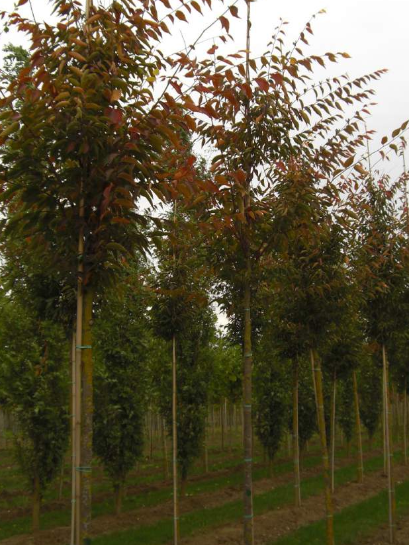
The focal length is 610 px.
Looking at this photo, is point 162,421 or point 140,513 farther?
point 162,421

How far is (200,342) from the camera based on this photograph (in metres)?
15.6

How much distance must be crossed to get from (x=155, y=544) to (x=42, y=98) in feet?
29.4

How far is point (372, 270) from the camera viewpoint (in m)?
10.3

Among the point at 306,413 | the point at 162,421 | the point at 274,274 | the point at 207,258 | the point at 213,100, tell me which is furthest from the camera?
the point at 162,421

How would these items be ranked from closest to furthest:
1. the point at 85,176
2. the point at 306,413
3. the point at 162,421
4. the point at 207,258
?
the point at 85,176 < the point at 207,258 < the point at 306,413 < the point at 162,421

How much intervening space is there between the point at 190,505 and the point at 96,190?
1186 centimetres

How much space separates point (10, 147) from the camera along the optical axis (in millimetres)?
4117

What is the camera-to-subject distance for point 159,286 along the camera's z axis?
35.1ft

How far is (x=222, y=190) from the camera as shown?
532 cm

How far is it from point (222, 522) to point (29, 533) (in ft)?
11.9

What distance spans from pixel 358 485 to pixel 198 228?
13981 millimetres

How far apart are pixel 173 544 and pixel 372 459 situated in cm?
1367

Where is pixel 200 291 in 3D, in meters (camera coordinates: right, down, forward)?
(-0.06, 0.31, 10.32)

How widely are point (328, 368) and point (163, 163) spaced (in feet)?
41.6

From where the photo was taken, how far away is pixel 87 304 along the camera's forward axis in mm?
4325

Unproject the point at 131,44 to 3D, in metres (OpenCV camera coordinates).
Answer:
(-0.51, -1.58, 4.18)

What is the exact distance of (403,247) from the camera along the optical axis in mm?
10195

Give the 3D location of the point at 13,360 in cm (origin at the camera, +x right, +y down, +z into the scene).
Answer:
(-335, 153, 1114)

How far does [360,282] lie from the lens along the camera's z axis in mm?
9617

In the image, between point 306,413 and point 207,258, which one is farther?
point 306,413

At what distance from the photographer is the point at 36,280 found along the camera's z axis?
30.0 ft

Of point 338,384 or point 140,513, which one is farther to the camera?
point 338,384
